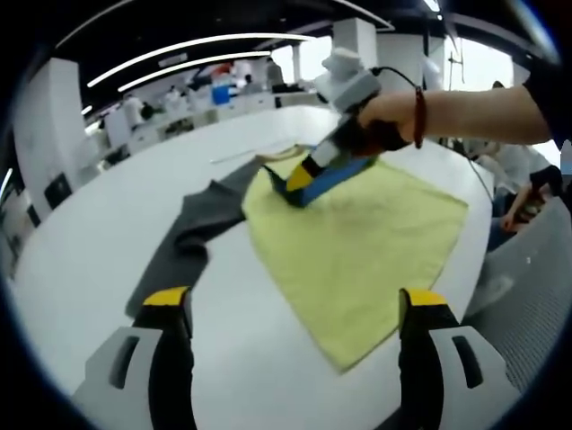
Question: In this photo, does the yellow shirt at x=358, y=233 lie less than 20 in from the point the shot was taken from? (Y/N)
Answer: Y

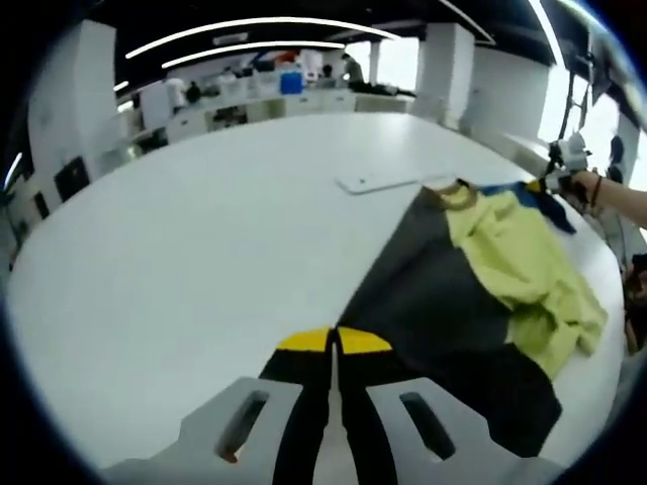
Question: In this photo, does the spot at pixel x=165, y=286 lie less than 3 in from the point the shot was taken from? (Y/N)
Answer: N

